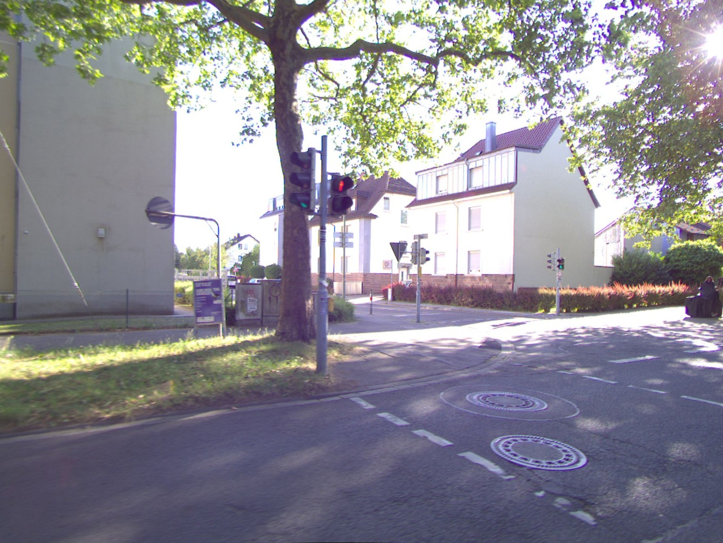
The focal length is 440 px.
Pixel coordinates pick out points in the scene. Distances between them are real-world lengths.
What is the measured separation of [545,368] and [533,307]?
17.5m

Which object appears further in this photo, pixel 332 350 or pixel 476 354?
pixel 476 354

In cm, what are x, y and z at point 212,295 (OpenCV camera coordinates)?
(-307, 48, 901)

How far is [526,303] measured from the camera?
80.1 feet

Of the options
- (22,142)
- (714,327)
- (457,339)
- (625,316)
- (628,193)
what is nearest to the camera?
(457,339)

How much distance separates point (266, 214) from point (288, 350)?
58596 mm

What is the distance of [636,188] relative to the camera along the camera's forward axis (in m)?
26.7

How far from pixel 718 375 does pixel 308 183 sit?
7284 millimetres

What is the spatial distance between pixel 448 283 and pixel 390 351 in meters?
21.4

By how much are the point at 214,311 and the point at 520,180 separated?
25788 millimetres

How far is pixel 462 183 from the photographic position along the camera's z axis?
32.7 m

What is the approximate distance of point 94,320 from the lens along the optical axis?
42.6 ft

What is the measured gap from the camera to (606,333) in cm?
1353

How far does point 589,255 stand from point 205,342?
112 ft

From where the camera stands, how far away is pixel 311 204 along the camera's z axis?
6.35 metres

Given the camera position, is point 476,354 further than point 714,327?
No

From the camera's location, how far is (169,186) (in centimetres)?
1636

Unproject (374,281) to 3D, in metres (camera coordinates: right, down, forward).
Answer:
(1.24, 0.90, 43.59)

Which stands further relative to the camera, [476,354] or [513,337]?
[513,337]

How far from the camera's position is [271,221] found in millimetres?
62528

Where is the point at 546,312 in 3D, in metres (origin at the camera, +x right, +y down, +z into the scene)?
(9.09, 1.94, 22.32)

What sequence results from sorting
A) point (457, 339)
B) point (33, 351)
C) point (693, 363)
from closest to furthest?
point (33, 351) < point (693, 363) < point (457, 339)

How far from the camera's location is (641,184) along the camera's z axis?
25763 mm
